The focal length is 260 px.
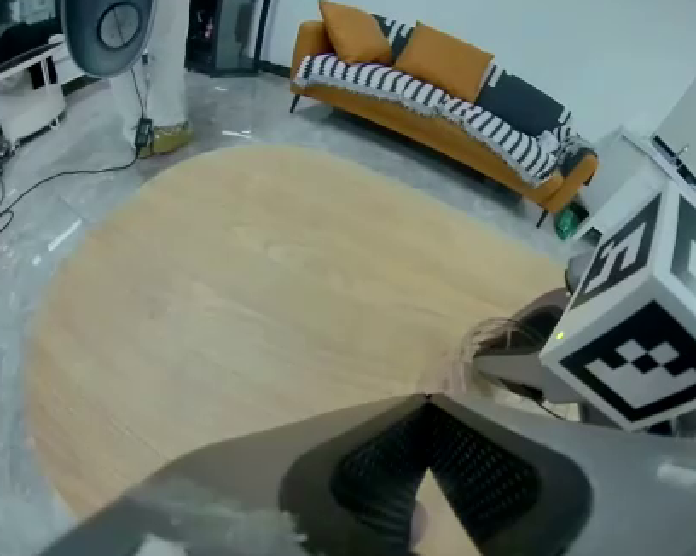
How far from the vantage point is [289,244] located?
0.883 ft

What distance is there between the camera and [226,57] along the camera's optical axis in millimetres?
1547

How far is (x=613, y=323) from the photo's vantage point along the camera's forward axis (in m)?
0.057

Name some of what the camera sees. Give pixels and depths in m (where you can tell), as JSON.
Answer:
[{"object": "orange sofa", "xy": [437, 103], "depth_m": 1.010}, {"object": "black cabinet", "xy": [246, 0]}, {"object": "glass", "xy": [500, 331]}]

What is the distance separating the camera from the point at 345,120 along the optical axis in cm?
148.1

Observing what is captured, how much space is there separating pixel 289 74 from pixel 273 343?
7.599 feet

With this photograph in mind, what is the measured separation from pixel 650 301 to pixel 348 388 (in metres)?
0.195

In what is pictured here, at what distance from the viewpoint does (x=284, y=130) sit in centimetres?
127.9

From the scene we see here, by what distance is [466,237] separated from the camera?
0.330 meters

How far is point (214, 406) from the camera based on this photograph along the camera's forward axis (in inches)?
6.92

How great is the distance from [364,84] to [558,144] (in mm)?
1107

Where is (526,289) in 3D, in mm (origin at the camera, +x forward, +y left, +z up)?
(292, -237, -18)

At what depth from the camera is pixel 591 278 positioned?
0.086 metres

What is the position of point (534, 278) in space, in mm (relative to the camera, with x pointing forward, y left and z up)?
(306, -265, -4)

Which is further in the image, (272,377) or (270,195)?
(270,195)

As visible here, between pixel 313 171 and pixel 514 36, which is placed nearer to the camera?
pixel 313 171

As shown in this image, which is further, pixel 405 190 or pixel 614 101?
pixel 614 101

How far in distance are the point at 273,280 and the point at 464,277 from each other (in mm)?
209
